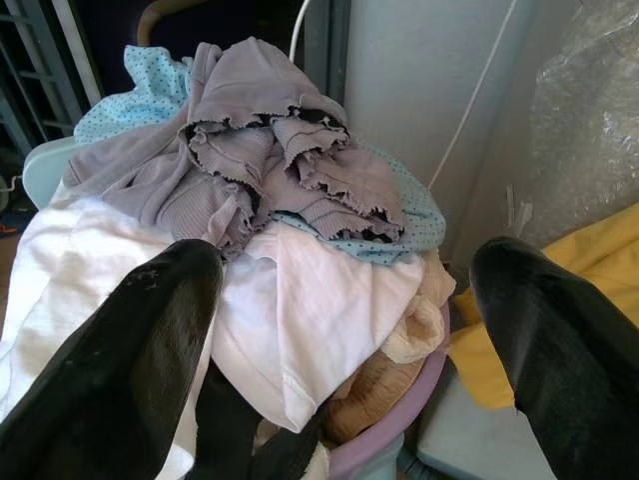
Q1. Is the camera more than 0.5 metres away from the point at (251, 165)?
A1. No.

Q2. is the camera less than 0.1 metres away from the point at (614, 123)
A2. No.

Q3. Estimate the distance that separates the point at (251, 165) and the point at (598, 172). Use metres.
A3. approx 0.262 metres

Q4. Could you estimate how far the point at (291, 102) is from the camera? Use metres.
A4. 0.304 metres or so.

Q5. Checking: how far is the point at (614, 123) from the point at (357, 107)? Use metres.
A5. Around 0.691 metres.

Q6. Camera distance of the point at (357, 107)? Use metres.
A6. Roughly 0.938 metres.

